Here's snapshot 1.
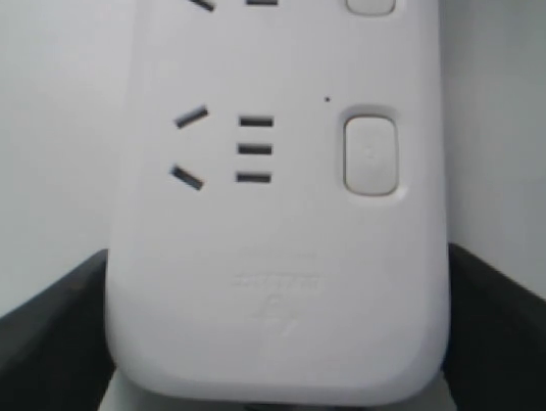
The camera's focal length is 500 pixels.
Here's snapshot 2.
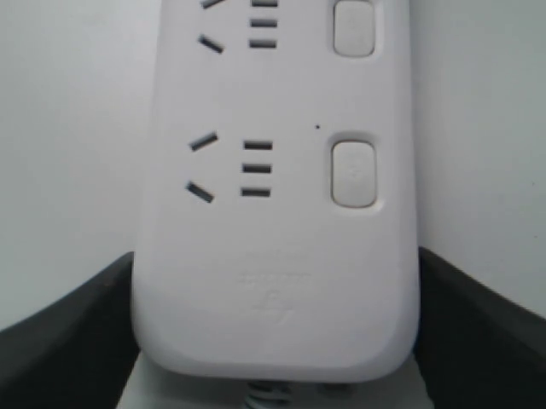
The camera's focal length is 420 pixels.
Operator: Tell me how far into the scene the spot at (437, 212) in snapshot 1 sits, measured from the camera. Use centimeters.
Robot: 10.3 cm.
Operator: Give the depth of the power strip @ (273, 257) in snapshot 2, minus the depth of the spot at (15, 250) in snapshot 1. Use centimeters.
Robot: -4.1 cm.
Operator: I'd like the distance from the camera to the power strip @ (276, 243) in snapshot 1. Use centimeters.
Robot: 9.9 cm.
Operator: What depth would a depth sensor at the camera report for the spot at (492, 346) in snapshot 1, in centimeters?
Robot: 9.3 cm.
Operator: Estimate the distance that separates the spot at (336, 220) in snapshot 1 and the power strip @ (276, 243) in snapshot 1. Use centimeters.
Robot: 1.3 cm.
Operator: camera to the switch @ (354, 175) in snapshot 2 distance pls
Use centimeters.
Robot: 10.2 cm.
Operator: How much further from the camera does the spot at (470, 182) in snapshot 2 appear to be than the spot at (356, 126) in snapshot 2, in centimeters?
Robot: 3.1 cm.
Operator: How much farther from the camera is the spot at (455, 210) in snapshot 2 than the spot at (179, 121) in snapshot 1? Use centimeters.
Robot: 3.0 cm.
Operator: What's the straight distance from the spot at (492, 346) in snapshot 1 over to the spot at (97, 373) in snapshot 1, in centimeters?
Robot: 7.6 cm.
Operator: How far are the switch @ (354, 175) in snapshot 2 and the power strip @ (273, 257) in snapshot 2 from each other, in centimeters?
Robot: 2.8 cm.
